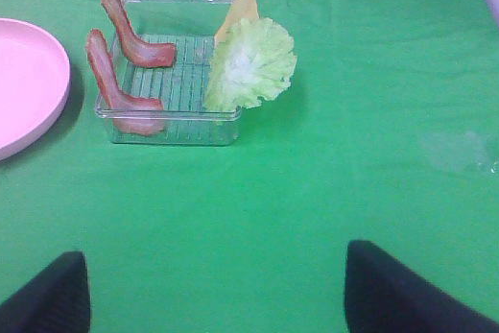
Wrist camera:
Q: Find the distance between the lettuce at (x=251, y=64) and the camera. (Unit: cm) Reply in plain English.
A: Maybe 45 centimetres.
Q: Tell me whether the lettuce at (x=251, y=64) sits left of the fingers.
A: no
